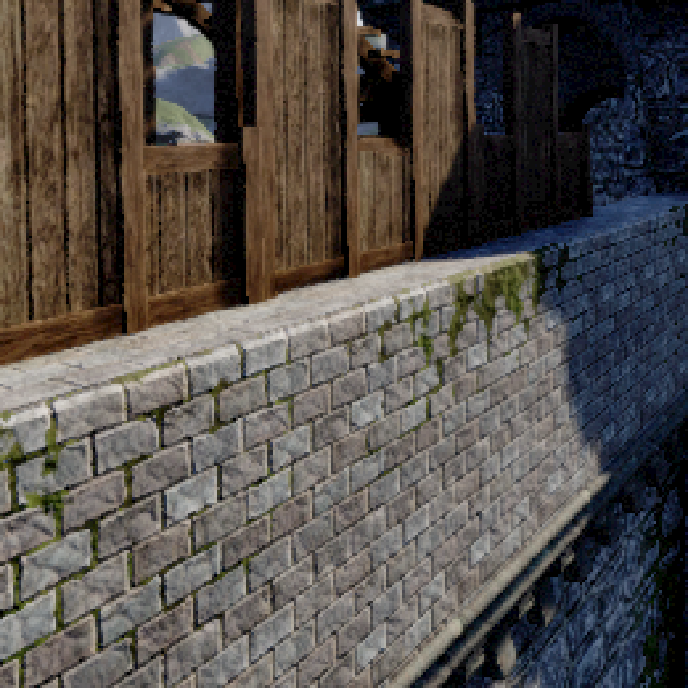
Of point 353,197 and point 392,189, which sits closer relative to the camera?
point 353,197

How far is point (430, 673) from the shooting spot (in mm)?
6806

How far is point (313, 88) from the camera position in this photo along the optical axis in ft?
18.3

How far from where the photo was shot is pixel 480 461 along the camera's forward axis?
6.88 meters

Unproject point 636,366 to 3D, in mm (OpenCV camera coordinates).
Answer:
(3333, 143, 10040)

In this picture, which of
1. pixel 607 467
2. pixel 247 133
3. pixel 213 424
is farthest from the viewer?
pixel 607 467

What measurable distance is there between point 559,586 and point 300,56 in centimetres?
687

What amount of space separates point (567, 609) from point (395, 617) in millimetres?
4849

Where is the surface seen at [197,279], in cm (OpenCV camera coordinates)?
(-86, -42, 499)

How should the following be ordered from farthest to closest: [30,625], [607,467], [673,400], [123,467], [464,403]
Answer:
1. [673,400]
2. [607,467]
3. [464,403]
4. [123,467]
5. [30,625]

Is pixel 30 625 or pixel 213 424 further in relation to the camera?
pixel 213 424

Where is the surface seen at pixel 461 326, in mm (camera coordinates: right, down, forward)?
(865, -189, 6385)

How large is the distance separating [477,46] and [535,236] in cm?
946

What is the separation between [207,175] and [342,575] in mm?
2506

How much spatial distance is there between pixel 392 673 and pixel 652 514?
7875 mm

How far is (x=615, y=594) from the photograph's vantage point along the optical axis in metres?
11.7

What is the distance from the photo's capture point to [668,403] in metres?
11.3

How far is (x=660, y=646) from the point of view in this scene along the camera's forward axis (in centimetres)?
1369

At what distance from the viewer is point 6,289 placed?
398cm

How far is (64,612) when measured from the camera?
3.77 m

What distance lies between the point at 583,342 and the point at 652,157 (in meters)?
7.05

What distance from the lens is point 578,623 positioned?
1061 cm
